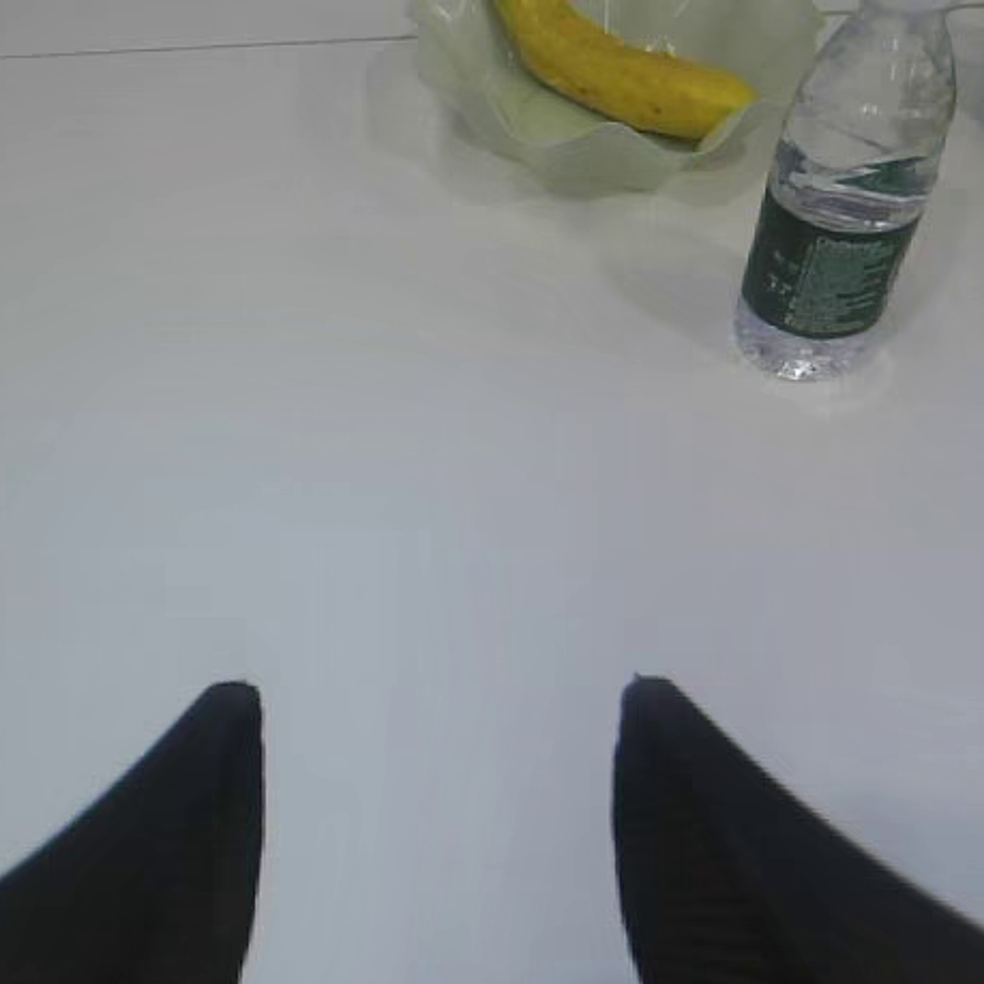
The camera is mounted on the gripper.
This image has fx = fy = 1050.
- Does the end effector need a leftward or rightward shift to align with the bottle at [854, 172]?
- Right
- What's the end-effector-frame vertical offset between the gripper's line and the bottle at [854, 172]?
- 38 millimeters up
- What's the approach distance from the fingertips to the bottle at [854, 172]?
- Approximately 299 millimeters
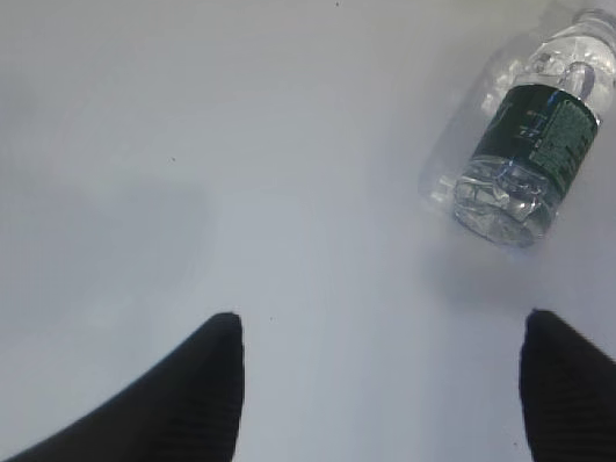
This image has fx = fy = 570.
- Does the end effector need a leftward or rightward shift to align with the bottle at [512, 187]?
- Right
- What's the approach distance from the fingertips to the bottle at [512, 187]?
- Approximately 195 millimeters
